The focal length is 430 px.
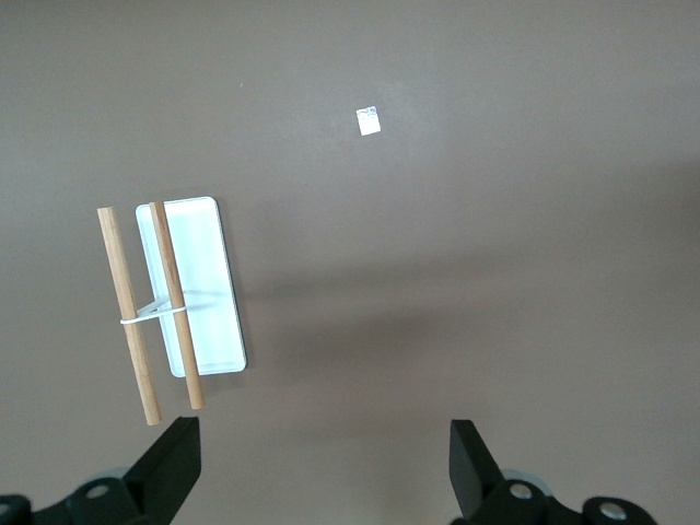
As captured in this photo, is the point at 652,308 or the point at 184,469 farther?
the point at 652,308

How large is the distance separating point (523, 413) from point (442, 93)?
1.464 feet

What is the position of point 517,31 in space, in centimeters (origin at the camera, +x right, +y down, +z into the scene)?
(19.7, -28.2, 50.2)

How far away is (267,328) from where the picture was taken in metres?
0.58

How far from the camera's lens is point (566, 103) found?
20.30 inches

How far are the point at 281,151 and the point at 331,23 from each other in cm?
16.4

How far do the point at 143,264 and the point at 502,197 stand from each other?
484 mm

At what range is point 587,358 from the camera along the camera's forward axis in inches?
22.64

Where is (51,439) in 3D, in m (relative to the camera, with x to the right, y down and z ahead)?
(-0.451, 0.257, 0.628)

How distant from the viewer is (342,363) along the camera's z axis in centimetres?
58.9

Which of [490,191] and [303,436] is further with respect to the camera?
[303,436]

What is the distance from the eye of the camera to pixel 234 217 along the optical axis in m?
0.56

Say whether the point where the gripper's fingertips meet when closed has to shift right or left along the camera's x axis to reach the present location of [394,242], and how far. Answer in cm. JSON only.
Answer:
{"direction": "right", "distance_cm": 6.4}

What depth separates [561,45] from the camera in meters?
0.50

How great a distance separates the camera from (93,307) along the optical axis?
1.926 ft

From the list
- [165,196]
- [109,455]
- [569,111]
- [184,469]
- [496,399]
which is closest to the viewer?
[184,469]

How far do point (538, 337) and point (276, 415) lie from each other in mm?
382

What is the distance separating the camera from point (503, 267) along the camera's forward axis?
0.56m

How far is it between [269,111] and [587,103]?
0.39m

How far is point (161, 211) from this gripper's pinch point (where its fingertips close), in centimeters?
37.4

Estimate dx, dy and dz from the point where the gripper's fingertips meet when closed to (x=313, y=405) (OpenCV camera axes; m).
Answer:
(-0.047, 0.134, 0.438)

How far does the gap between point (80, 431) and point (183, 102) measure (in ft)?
1.64

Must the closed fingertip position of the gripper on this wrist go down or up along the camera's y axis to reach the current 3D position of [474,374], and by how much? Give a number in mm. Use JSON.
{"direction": "down", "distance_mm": 86}

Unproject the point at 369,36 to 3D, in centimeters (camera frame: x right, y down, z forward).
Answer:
(1.9, -27.9, 51.0)

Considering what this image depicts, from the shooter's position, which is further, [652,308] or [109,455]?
[109,455]

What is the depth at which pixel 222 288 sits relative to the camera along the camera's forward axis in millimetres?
569

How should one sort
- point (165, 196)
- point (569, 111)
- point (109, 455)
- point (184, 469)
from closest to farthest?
point (184, 469)
point (569, 111)
point (165, 196)
point (109, 455)
